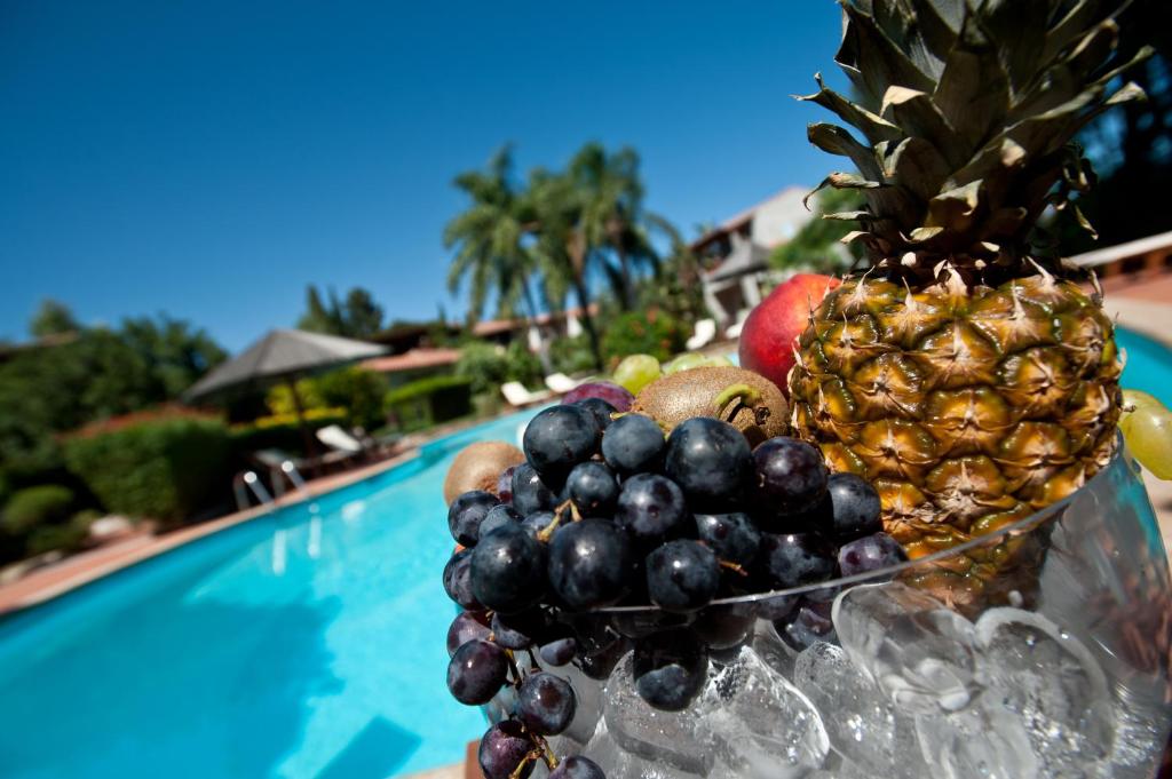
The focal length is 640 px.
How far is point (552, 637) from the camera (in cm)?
15.9
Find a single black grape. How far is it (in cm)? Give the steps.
Location: (507, 570)
Endpoints: (505, 612), (513, 523)
Span in pixels = √((513 - 505)² + (612 - 523)²) = 89 px
Physical span ≈ 2.1 cm
Distance from the camera = focal length × physical span / span in pixels = 640 × 2.1 / 89 = 15.1 cm
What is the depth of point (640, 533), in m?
0.153
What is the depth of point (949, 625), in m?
0.136
